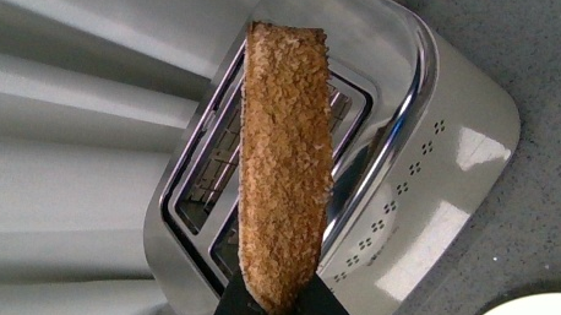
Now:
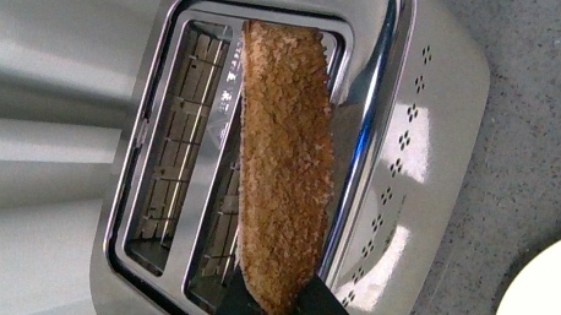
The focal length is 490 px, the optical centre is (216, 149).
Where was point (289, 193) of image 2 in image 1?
moved
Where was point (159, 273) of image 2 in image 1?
[196, 232]
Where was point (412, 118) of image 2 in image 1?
[413, 172]
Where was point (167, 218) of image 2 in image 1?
[213, 190]
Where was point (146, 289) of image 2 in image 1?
[183, 241]
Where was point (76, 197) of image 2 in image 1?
[149, 149]
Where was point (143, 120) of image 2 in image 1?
[211, 111]
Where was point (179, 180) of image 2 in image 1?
[229, 163]
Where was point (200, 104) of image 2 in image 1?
hidden
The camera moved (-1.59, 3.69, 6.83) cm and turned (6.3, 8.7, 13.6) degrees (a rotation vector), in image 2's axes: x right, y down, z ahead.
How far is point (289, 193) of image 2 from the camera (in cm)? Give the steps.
Match in image 1: it moved, so can't triangulate
Depth by eye ≈ 8.2 cm
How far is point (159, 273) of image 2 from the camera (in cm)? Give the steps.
Match in image 1: (196, 232)
Lens distortion: small
Corrected for the turn = (196, 232) rotated by (-6.3, -8.7, -13.6) degrees = (147, 302)
Shift in y = 302 - 273 = 29 px
Pixels from centre = 302 - 149 = 153 px
Depth = (focal length × move down - pixels from centre × move ahead) / shift = (490 × 3.69 - 153 × 6.83) / 29 = (1808.1 - 1044.99) / 29 = 763.11 / 29 = 26.3 cm
